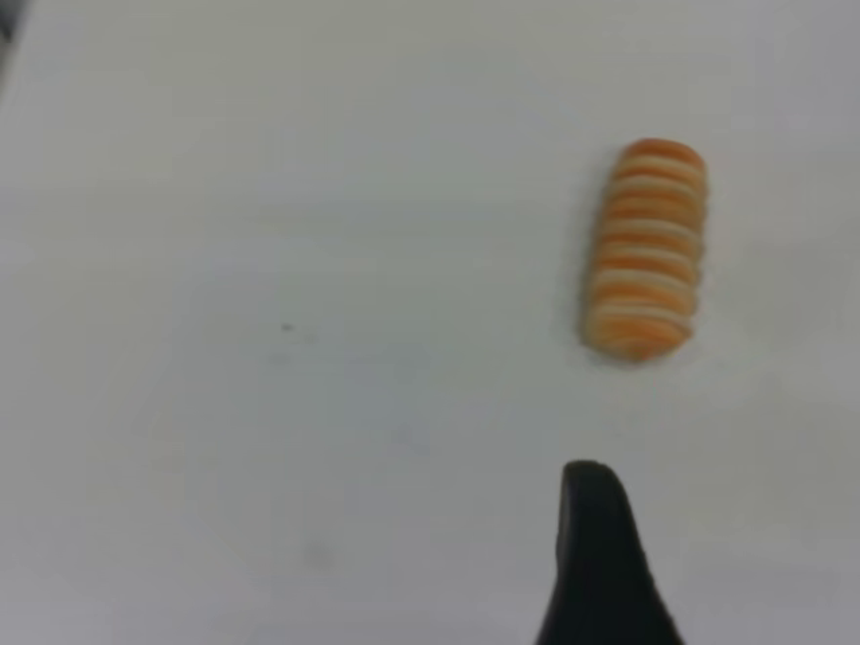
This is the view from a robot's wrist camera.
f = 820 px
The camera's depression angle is 64°.
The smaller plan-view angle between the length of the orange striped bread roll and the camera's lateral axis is 76°.
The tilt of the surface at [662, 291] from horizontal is 5°.
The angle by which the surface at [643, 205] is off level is 17°.
